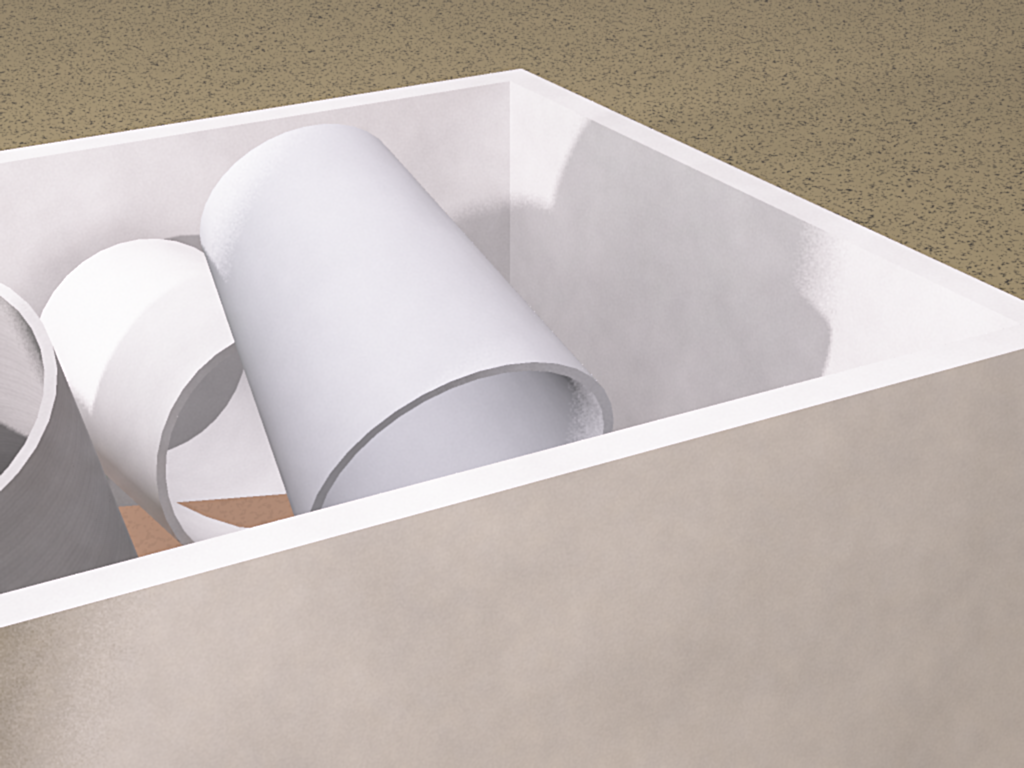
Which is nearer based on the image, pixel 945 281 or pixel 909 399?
pixel 909 399

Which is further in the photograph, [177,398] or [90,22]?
[90,22]

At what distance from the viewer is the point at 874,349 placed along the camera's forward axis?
587 mm

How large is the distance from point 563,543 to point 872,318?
0.557 ft

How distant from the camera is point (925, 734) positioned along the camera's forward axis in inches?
21.81

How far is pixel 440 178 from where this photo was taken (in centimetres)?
74.5

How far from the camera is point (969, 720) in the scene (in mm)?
562

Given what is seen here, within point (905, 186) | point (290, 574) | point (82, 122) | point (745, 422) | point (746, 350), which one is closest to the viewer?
point (290, 574)

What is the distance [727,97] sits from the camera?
1.50m

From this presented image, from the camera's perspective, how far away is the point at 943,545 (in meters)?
0.53

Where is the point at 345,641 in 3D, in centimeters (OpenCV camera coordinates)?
(-3.7, 5.7, 43.4)

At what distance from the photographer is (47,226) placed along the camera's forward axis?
0.67 metres

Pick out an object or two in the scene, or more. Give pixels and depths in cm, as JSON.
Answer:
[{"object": "cup", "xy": [379, 325], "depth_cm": 49.3}]

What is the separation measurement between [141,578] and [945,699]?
0.25 m

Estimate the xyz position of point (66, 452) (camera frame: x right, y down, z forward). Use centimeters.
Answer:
(-10.8, 1.7, 47.3)

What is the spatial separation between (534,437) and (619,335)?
0.562 feet

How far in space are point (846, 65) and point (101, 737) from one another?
1267 millimetres

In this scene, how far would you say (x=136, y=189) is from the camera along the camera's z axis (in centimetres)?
68.3
